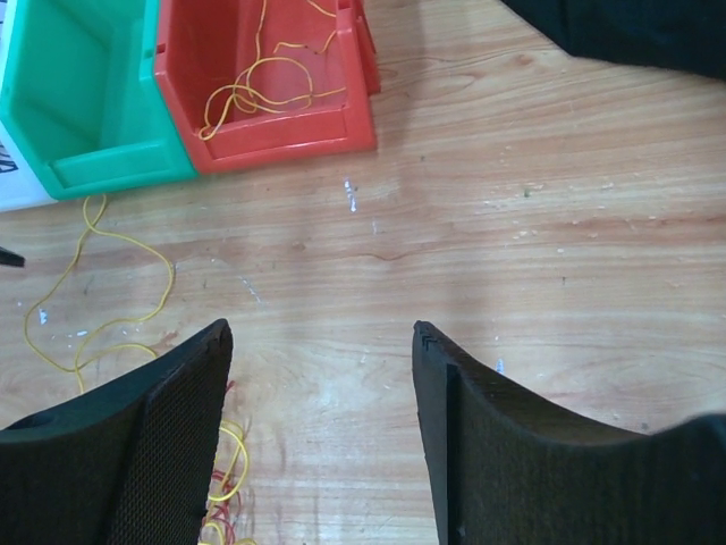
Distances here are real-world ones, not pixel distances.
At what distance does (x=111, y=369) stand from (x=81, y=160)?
146 mm

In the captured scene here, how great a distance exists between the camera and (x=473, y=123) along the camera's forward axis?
0.305 meters

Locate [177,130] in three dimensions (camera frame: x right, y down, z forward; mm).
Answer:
(-116, -89, 297)

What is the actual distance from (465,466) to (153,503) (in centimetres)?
5.5

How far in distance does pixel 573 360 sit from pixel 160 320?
0.261m

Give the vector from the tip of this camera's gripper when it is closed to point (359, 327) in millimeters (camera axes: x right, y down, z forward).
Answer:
(10, 14, 145)

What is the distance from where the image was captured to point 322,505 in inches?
10.85

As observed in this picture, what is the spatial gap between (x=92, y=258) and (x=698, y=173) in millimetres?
398

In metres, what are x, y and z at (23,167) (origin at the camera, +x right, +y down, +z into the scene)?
(-0.239, -0.074, 0.329)

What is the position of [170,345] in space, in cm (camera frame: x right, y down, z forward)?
(-13.1, 5.0, 32.5)

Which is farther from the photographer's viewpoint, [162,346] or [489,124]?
[162,346]

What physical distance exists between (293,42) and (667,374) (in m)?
0.316

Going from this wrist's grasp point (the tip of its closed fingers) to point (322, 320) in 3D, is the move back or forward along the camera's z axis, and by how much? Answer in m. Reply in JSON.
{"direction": "forward", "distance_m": 0.152}

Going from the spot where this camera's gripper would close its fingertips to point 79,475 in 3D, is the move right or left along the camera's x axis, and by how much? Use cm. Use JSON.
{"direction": "left", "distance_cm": 2.4}

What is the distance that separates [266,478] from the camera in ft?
0.943

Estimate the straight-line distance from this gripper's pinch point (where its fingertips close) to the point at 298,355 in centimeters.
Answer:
15.7

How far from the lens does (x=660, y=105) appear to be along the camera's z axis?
10.97 inches

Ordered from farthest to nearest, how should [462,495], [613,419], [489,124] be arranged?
[489,124] → [613,419] → [462,495]

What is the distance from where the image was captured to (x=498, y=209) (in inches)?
11.37

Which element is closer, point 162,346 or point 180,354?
point 180,354

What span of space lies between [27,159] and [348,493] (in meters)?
0.305

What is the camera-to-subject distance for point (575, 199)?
0.279 metres

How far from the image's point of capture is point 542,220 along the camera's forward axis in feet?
0.922

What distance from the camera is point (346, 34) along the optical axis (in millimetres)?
253

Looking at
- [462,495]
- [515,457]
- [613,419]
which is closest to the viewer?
[515,457]

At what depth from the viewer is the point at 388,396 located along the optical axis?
0.919ft

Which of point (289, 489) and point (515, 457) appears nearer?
point (515, 457)
